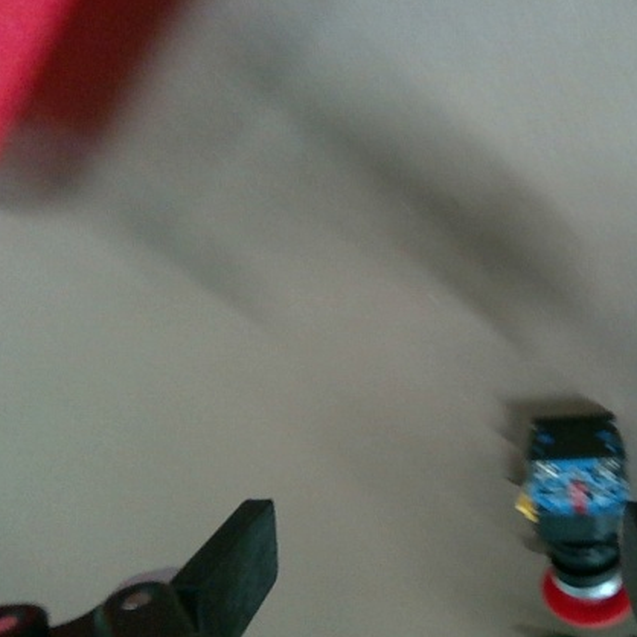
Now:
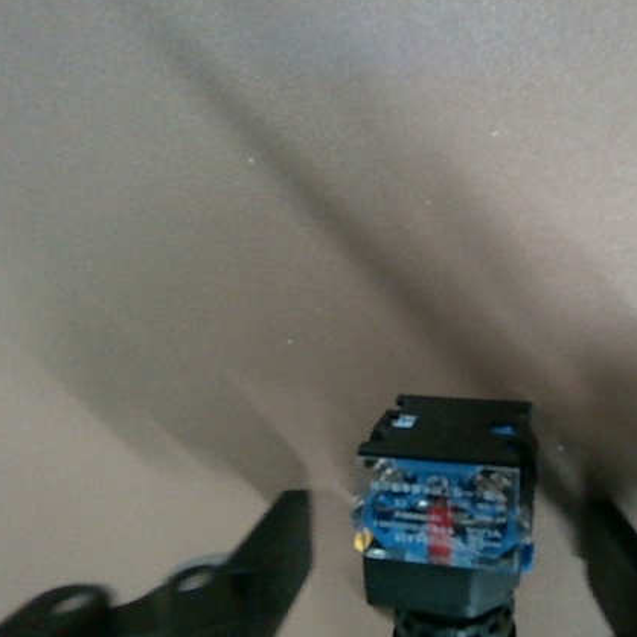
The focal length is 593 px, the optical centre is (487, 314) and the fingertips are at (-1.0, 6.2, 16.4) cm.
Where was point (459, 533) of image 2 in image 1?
[589, 496]
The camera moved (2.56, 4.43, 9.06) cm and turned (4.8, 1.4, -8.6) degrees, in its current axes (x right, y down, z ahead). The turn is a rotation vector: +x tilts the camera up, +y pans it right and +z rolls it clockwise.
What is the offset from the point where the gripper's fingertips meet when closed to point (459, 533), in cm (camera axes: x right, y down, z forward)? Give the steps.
In image 1: (589, 496)
Lens distortion: small
With the camera's turn undone = (589, 496) rotated by (-4.8, -1.4, 8.6) degrees = (544, 564)
Parallax in x = 544 − 459 = 85 px
Pixels from centre = 544 − 487 = 57 px
Depth = (focal length × move right − pixels from centre × move ahead) ÷ parallax = (593 × 2.56 − 57 × 9.06) ÷ 85 = (1518.08 − 516.42) ÷ 85 = 1001.66 ÷ 85 = 11.8 cm
Right of the camera = (x − centre x) × depth ÷ focal length = (459 − 487) × 11.8 ÷ 593 = -0.6 cm
Down from the camera = (y − centre y) × depth ÷ focal length = (533 − 314) × 11.8 ÷ 593 = 4.4 cm
From the fingertips = (right, down, depth) − fingertips = (-0.6, 4.4, 11.8) − (-1.0, 6.2, 16.4) = (0.4, -1.8, -4.6) cm
Between the fingers? no
